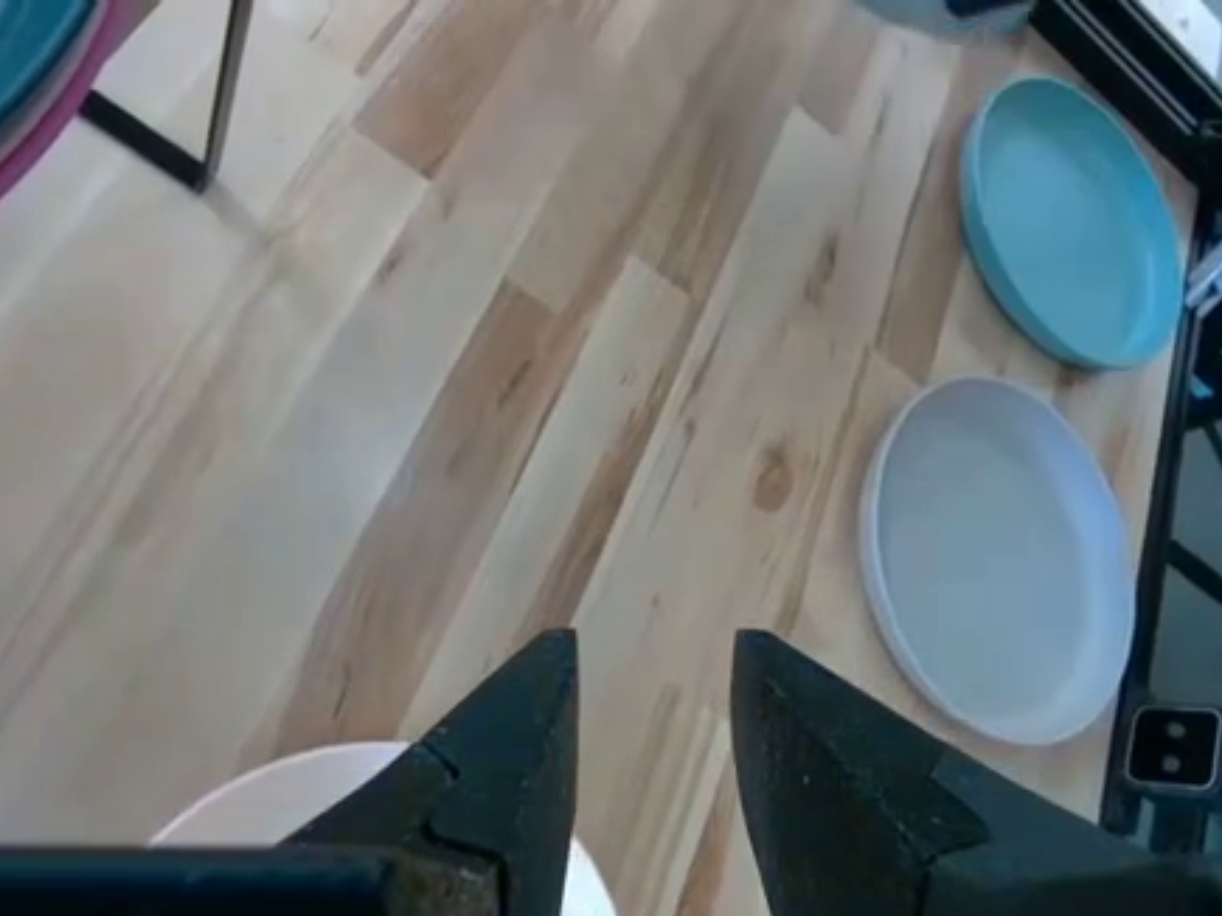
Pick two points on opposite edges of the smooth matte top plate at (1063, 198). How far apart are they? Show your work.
True span ≈ 18.5 cm
Edge pixels: (1001, 91), (1136, 363)
Span in the image = √((1136 - 1001)² + (363 - 91)²) = 304 px
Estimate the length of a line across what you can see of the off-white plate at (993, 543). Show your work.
True span ≈ 18.5 cm
Edge pixels: (967, 381), (1023, 742)
Span in the image = √((1023 - 967)² + (742 - 381)²) = 365 px
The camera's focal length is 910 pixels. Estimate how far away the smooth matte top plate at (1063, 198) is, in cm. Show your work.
Depth = focal length × true span / span in the image = 910 × 18.5 / 304 = 55.4 cm
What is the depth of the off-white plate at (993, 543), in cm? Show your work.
Depth = focal length × true span / span in the image = 910 × 18.5 / 365 = 46.1 cm
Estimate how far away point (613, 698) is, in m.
0.36
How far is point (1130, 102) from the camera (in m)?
0.62
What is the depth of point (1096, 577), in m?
0.50
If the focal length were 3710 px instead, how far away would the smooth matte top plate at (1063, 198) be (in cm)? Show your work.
Depth = focal length × true span / span in the image = 3710 × 18.5 / 304 = 225.8 cm
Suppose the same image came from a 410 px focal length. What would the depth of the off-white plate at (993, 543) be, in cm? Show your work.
Depth = focal length × true span / span in the image = 410 × 18.5 / 365 = 20.8 cm
